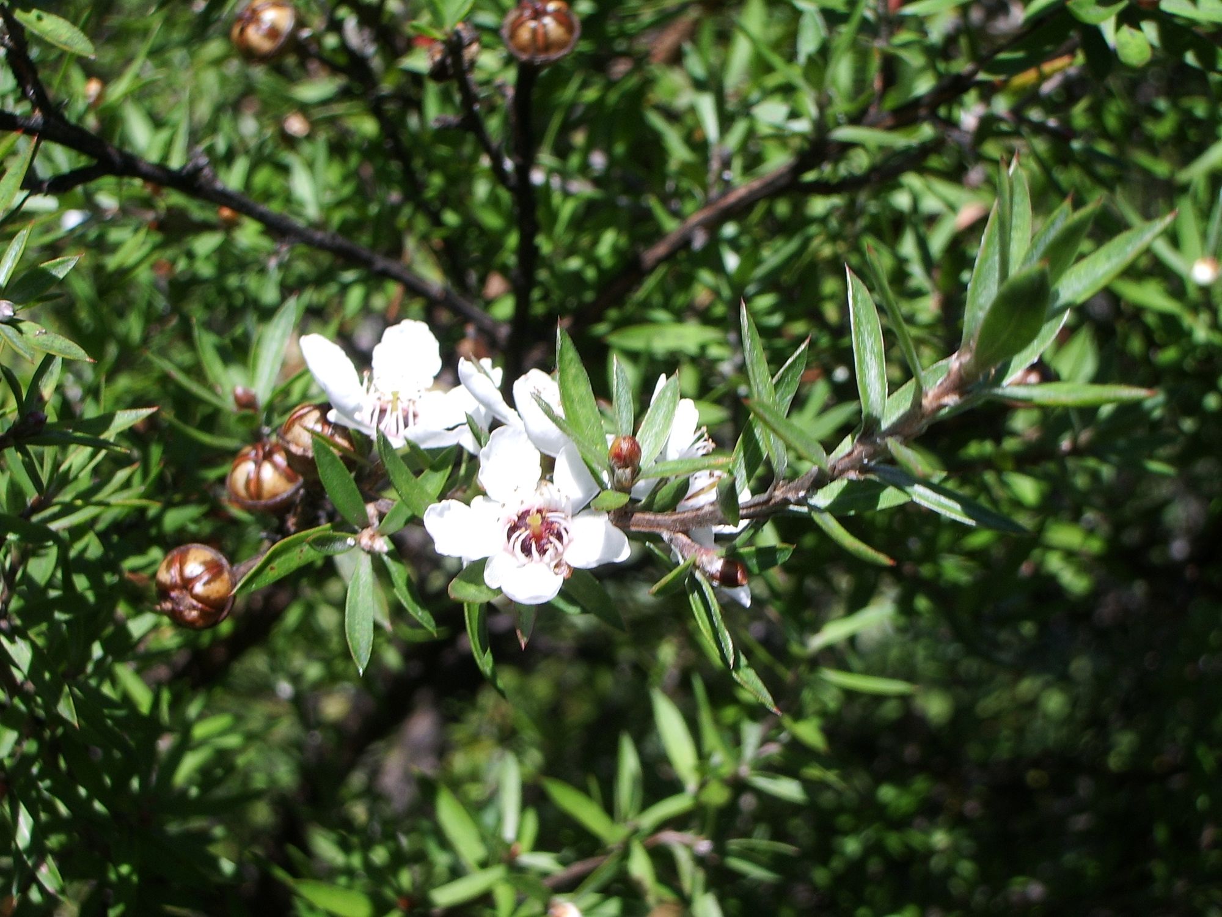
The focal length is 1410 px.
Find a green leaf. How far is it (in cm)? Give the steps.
Location: (1069, 394)
Opposite edges: (981, 392), (1156, 394)
Apparent span = √((1156 - 981)² + (394 - 392)²) = 175 px
Physical span ≈ 1.3 cm
Depth = focal length · physical span / apparent span = 1410 · 1.3 / 175 = 10.5 cm
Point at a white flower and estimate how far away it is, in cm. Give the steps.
Location: (526, 521)
Opposite edges: (434, 504), (627, 550)
Apparent span = √((627 - 434)² + (550 - 504)²) = 198 px
Physical span ≈ 1.7 cm
Depth = focal length · physical span / apparent span = 1410 · 1.7 / 198 = 12.1 cm
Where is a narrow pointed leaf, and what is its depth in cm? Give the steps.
Location: (866, 352)
Opposite edges: (849, 269), (876, 427)
Apparent span = √((876 - 849)² + (427 - 269)²) = 160 px
Physical span ≈ 1.3 cm
Depth = focal length · physical span / apparent span = 1410 · 1.3 / 160 = 11.5 cm
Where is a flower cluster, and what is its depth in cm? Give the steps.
Location: (509, 461)
Opposite edges: (300, 343), (748, 596)
Apparent span = √((748 - 300)² + (596 - 343)²) = 515 px
Physical span ≈ 4.3 cm
Depth = focal length · physical span / apparent span = 1410 · 4.3 / 515 = 11.8 cm
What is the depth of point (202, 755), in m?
0.178
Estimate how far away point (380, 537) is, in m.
0.123
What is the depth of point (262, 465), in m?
0.136
